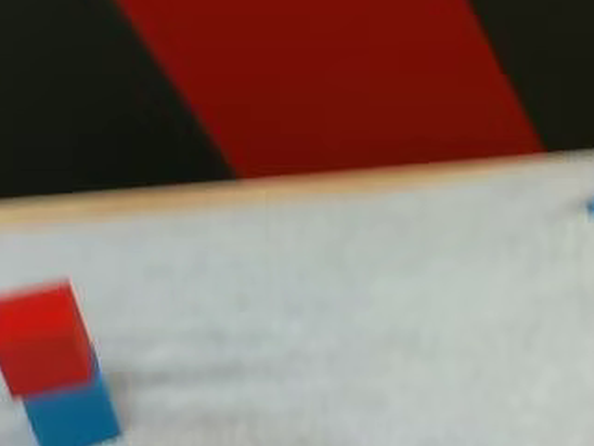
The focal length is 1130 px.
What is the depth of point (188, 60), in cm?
105.4
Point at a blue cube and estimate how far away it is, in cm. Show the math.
Pixel: (69, 420)
Edges: (32, 425), (109, 398)
Apparent size = √((109 - 32)² + (425 - 398)²) = 82 px
Actual size ≈ 3.9 cm
Distance from the camera = focal length · actual size / apparent size = 1130 · 3.9 / 82 = 53.7 cm
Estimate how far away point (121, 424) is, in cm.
59.4
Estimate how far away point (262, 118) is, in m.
1.09
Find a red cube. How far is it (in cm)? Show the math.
Pixel: (41, 346)
Edges: (28, 290), (50, 389)
Apparent size = √((50 - 28)² + (389 - 290)²) = 101 px
Actual size ≈ 5.2 cm
Distance from the camera = focal length · actual size / apparent size = 1130 · 5.2 / 101 = 58.2 cm
